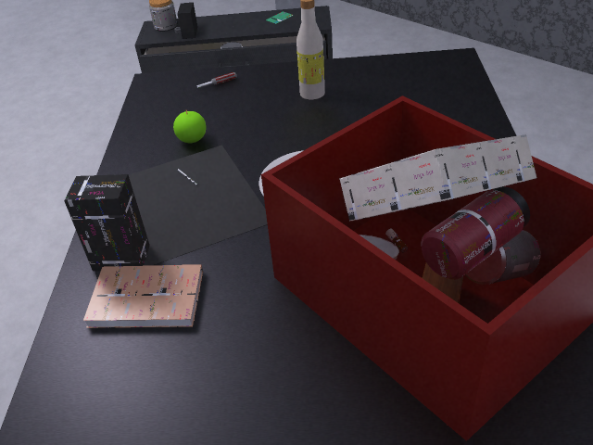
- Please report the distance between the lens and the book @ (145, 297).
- about 1.021 m
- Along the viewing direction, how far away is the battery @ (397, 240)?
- about 1.088 m
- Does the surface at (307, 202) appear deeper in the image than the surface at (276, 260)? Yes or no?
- no
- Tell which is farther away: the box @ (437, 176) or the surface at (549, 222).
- the surface at (549, 222)
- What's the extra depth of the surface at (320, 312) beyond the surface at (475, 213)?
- about 0.165 m
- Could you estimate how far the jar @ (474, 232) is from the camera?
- about 0.804 m
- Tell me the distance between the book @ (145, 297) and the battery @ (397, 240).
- about 0.437 m
